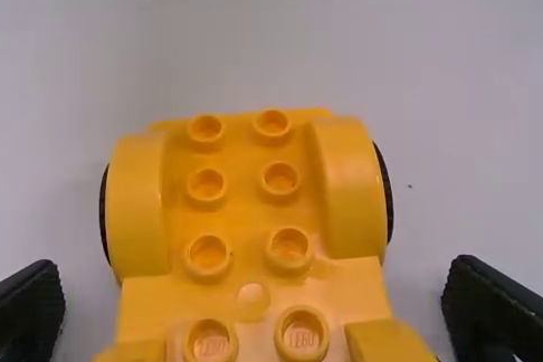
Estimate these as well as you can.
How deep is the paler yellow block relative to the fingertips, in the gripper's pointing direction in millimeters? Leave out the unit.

6

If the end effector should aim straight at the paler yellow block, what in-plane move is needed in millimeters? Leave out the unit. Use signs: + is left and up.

2, 12

